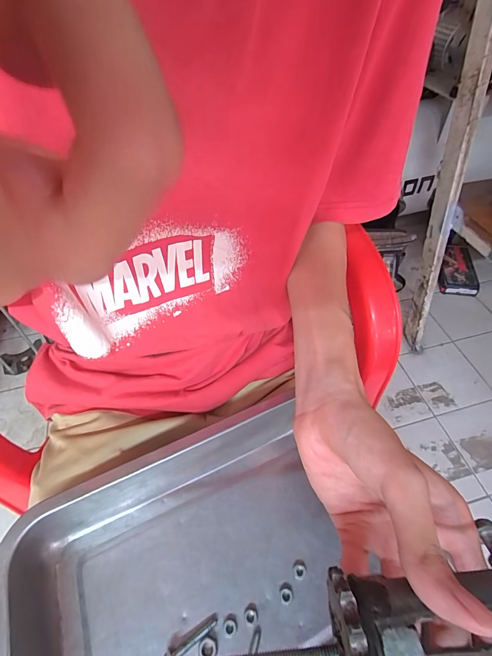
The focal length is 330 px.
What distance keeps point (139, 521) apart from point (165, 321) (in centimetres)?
18.1

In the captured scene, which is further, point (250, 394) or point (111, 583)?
point (250, 394)

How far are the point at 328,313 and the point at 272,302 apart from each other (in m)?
0.100

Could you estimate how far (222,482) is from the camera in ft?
1.033

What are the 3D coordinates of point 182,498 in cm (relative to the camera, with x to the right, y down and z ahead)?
(-5.9, 15.8, 30.6)

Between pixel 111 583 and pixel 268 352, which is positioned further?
pixel 268 352

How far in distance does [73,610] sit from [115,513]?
0.068 metres

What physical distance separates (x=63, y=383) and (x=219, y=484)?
0.195m

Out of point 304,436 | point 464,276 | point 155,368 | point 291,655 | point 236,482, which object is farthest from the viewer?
point 464,276

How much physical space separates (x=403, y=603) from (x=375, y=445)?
0.065 meters

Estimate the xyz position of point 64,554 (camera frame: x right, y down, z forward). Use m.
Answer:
(-0.153, 0.192, 0.280)

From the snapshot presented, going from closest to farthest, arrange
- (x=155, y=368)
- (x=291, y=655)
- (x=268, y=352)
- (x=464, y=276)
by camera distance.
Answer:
(x=291, y=655) < (x=155, y=368) < (x=268, y=352) < (x=464, y=276)

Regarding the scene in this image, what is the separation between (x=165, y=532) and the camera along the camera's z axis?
0.290 meters

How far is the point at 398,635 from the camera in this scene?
12.7 cm

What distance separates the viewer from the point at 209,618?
0.254m

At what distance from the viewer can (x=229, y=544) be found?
285 mm

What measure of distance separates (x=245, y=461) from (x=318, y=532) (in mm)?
87

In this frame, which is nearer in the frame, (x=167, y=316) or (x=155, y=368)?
(x=167, y=316)

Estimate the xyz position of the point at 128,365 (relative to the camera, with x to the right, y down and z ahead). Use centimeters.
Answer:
(-12.4, 4.0, 35.2)

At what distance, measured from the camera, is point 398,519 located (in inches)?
6.08

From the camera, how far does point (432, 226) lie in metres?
0.884

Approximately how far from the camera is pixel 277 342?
0.404 metres

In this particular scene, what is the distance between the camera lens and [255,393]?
0.379 meters
